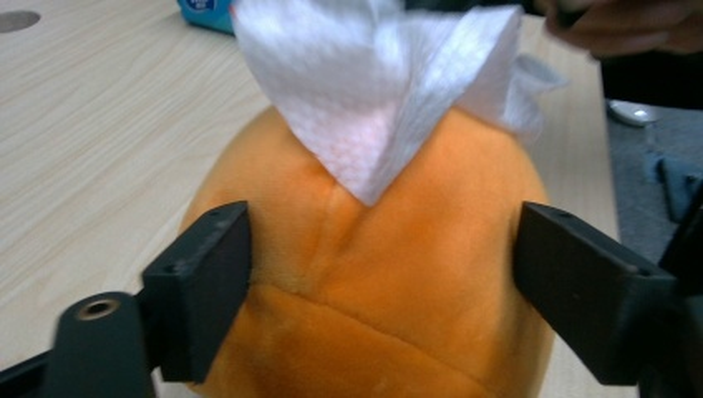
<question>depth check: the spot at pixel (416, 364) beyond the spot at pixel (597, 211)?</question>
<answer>no</answer>
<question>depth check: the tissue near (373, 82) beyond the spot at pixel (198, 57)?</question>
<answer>no</answer>
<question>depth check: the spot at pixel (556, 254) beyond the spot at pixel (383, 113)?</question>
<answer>no</answer>
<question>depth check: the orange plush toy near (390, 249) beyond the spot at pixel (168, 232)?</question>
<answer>no</answer>
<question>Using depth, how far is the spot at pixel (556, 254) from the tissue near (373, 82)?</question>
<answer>I get 65 mm.</answer>
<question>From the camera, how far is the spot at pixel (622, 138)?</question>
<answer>The camera is 1282 mm from the spot at pixel (622, 138).</answer>
